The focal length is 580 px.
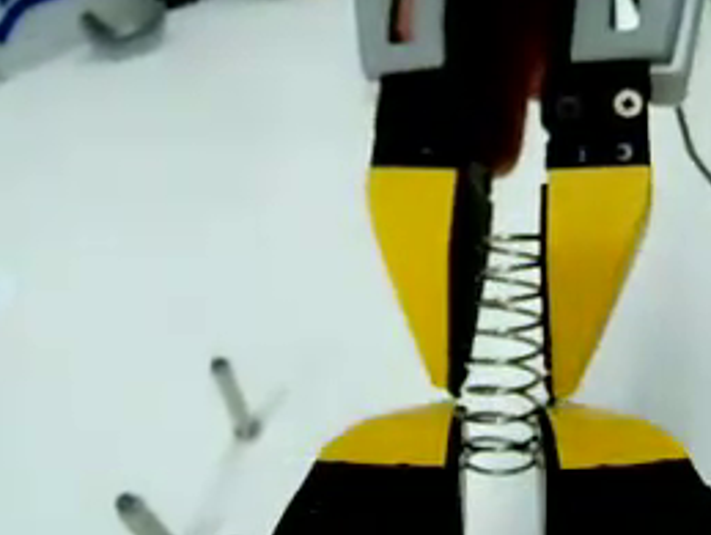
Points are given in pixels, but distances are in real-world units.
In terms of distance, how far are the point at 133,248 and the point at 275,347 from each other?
183 mm

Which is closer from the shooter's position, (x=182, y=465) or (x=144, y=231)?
(x=182, y=465)

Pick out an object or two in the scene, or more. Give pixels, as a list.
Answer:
- spring [506, 316]

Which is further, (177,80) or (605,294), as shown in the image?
(177,80)

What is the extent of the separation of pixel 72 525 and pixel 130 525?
0.261 ft

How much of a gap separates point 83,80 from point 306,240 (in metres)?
0.637

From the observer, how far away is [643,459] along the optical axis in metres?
0.082

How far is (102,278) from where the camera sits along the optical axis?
0.451m

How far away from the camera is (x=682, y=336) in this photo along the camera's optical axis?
339mm

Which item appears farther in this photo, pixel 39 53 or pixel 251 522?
pixel 39 53

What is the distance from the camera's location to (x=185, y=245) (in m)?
0.482

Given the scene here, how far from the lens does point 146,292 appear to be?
43.5 centimetres

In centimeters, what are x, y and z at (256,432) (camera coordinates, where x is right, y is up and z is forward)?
(-6.0, -9.7, 32.9)

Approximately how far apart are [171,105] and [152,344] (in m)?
0.452

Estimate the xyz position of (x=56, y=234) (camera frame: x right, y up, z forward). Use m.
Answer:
(-0.287, 0.015, 0.507)

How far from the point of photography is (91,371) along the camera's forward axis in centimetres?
37.1

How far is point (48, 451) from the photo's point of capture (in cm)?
31.7

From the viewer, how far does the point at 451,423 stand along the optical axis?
4.08 inches
